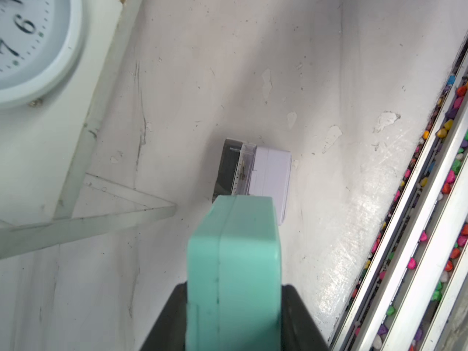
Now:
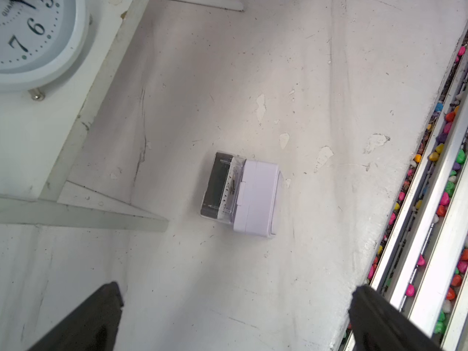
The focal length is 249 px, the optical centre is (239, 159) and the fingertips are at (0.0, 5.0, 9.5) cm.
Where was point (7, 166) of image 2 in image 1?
[12, 183]
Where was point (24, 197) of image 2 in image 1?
[39, 221]
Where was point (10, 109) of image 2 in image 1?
[5, 121]
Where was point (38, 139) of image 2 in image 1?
[42, 152]
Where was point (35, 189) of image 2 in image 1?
[47, 209]
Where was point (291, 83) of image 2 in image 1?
[298, 56]
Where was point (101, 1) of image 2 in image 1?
out of view
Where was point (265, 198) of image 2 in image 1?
[278, 187]
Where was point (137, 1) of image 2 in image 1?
out of view
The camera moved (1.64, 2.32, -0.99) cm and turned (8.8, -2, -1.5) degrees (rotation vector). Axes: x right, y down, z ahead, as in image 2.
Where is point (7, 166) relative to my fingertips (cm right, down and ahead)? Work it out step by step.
Match in image 1: (12, 183)
Lens distortion: small
Without the rotation = (12, 183) rotated by (-8.8, 2, 1.5) degrees = (21, 215)
Parallax in y = 215 - 166 = 49 px
Pixels from centre = 215 - 159 = 56 px
Depth = (focal length * move down - pixels from centre * move ahead) / parallax = (249 * 2.32 - 56 * (-0.99)) / 49 = (577.68 - (-55.44)) / 49 = 633.12 / 49 = 12.9 cm
Right of the camera = (x - centre x) * depth / focal length = (7 - 239) * 12.9 / 249 = -12.0 cm
Down from the camera = (y - centre y) * depth / focal length = (166 - 159) * 12.9 / 249 = 0.4 cm
Offset = (right, down, depth) - fingertips = (-12.0, 0.4, 12.9) - (0.0, 5.0, 9.5) = (-12.0, -4.6, 3.4) cm
Would the fingertips close on that exact spot? no
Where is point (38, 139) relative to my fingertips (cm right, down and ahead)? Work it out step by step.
Match in image 1: (42, 152)
Lens distortion: small
Without the rotation = (42, 152) rotated by (-8.8, 2, 1.5) degrees = (54, 185)
Parallax in y = 185 - 139 = 46 px
Pixels from centre = 185 - 159 = 26 px
Depth = (focal length * move down - pixels from centre * move ahead) / parallax = (249 * 2.32 - 26 * (-0.99)) / 46 = (577.68 - (-25.74)) / 46 = 603.42 / 46 = 13.1 cm
Right of the camera = (x - centre x) * depth / focal length = (38 - 239) * 13.1 / 249 = -10.6 cm
Down from the camera = (y - centre y) * depth / focal length = (139 - 159) * 13.1 / 249 = -1.1 cm
Offset = (right, down, depth) - fingertips = (-10.6, -1.1, 13.1) - (0.0, 5.0, 9.5) = (-10.6, -6.1, 3.6) cm
Would the fingertips close on that exact spot? no
